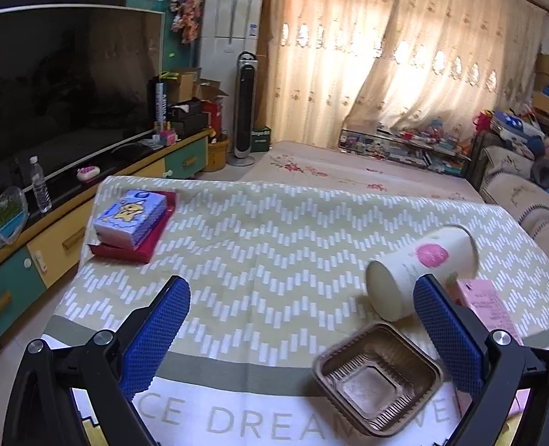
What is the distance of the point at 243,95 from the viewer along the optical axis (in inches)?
82.64

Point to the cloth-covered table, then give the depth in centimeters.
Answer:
[256,249], 27.5 centimeters

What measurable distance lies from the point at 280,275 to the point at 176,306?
0.156 metres

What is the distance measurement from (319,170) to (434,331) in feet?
6.218

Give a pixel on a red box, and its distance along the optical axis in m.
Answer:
(140,253), 0.238 m

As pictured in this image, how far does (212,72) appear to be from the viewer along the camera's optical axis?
6.838ft

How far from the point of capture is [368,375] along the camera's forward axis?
0.541 ft

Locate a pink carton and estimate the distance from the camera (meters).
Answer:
[485, 303], 0.155 meters

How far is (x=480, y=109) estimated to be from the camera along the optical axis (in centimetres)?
203.3

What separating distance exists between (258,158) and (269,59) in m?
1.052

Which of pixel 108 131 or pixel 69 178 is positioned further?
pixel 108 131

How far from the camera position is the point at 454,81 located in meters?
2.006

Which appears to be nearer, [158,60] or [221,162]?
[158,60]

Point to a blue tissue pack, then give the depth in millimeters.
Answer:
[130,218], 250 millimeters

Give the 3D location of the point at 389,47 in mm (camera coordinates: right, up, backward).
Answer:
(1065, 1656, -2067)

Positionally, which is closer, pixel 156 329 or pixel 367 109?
pixel 156 329

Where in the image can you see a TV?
[49,101]

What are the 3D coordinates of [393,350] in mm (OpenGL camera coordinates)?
(81, -92, -167)

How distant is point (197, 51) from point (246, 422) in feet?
8.316

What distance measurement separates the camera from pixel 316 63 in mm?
2331

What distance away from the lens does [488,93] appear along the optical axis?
1.912m

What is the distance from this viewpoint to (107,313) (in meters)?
0.189

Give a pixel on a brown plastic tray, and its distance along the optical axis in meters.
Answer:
(378, 378), 0.162 meters
